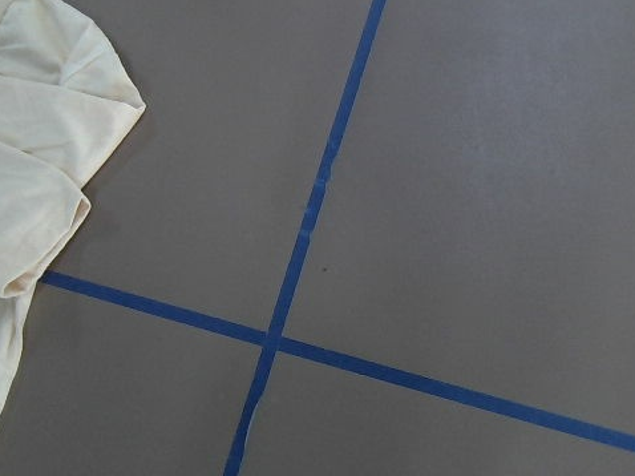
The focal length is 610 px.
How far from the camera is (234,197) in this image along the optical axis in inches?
17.64

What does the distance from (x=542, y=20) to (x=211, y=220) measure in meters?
0.28

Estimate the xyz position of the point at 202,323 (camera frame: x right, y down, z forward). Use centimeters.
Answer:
(-7.9, 5.9, 43.1)

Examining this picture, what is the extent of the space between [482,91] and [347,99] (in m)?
0.10

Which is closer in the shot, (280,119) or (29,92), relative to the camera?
(280,119)

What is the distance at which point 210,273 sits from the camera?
438 mm

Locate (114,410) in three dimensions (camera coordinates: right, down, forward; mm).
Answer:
(-137, 117, 425)

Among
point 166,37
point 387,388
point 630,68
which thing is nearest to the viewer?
point 387,388

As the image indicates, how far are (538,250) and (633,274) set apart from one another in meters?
0.06

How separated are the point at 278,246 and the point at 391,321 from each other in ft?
0.31

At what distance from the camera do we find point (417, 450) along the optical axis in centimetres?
39.3

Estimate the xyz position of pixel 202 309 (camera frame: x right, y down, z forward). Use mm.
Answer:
(-79, 49, 433)

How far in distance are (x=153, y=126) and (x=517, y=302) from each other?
0.962 ft

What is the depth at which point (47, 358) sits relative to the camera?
17.33 inches

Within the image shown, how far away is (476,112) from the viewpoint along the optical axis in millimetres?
439

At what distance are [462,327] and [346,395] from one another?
0.09 m

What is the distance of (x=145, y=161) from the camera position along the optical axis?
0.46 m

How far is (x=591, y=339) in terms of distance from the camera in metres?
0.39

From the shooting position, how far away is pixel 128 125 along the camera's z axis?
464mm

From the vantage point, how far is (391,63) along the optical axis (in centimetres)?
45.6

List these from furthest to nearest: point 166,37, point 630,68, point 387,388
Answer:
point 166,37 → point 630,68 → point 387,388

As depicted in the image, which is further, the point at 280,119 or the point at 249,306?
the point at 280,119

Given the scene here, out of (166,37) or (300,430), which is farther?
(166,37)
